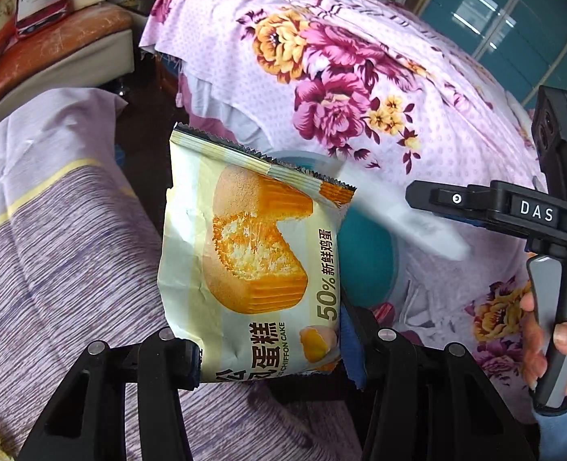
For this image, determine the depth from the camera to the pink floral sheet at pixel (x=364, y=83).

253 millimeters

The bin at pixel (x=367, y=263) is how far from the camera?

343 millimeters

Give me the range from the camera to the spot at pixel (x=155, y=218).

753 millimeters

